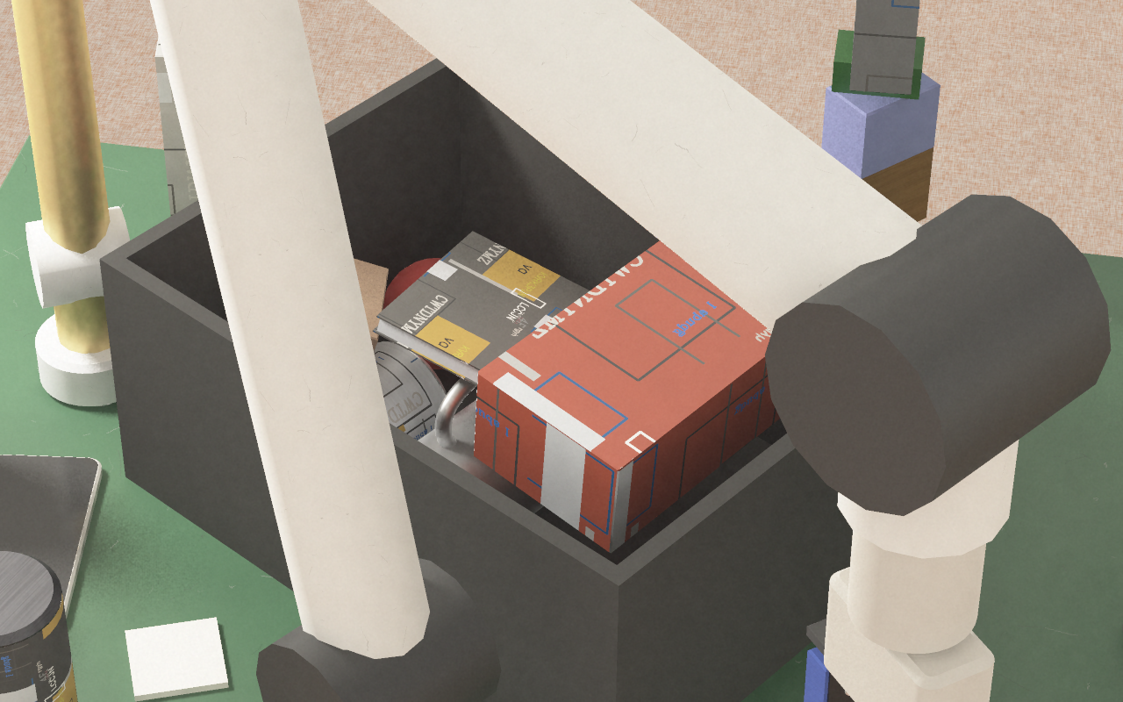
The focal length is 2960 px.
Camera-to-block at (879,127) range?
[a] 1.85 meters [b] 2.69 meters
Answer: [a]
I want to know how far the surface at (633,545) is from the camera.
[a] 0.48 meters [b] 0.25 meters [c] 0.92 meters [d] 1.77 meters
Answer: [d]
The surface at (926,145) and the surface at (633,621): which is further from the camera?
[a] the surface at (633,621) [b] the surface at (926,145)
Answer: [b]
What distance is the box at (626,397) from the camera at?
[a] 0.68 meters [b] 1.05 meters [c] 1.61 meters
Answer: [c]
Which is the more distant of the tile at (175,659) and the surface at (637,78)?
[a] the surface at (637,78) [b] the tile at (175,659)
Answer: [b]
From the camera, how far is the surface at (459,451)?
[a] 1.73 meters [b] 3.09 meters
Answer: [a]
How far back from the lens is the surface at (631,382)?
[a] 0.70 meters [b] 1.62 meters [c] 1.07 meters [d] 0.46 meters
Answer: [b]
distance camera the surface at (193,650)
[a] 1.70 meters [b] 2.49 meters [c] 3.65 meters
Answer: [a]
